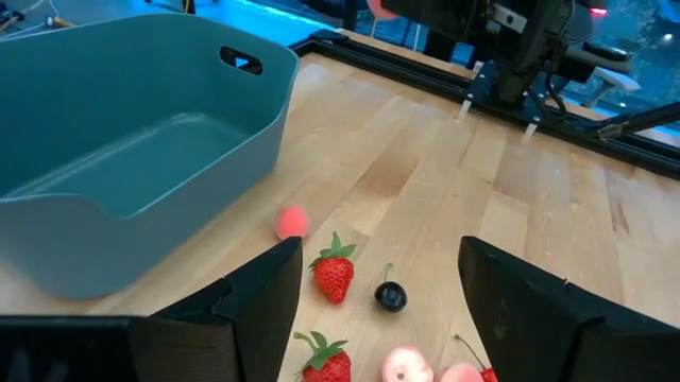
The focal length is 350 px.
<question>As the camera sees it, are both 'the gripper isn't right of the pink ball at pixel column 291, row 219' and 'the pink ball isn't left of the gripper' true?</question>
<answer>No</answer>
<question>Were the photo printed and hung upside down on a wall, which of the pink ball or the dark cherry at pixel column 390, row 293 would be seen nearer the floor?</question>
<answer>The pink ball</answer>
